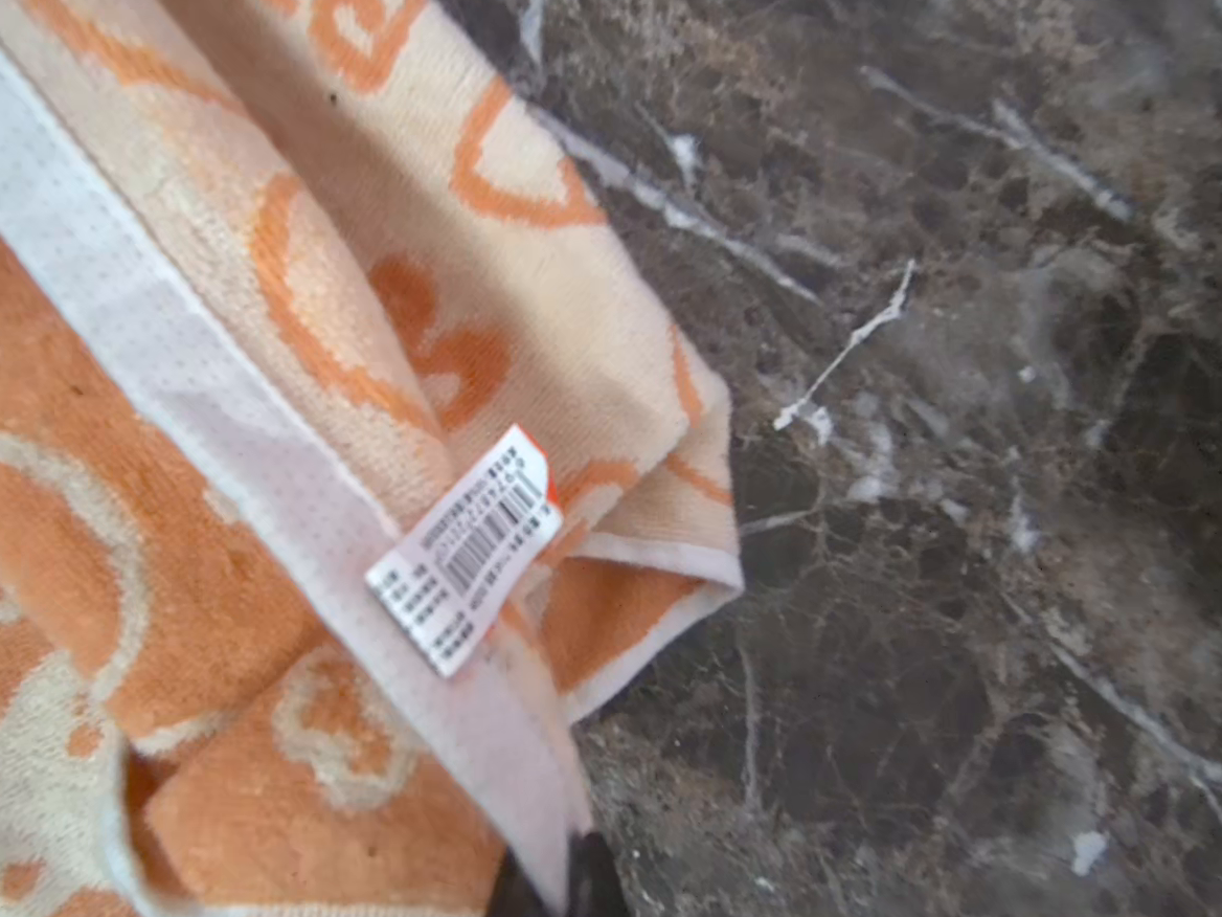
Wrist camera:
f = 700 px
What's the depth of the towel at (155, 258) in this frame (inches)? Close to 3.5 inches.
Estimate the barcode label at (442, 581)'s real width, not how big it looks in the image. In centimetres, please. Approximately 1.5 centimetres.
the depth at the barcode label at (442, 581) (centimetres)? Maybe 9.1 centimetres.
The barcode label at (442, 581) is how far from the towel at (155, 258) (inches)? roughly 2.1 inches
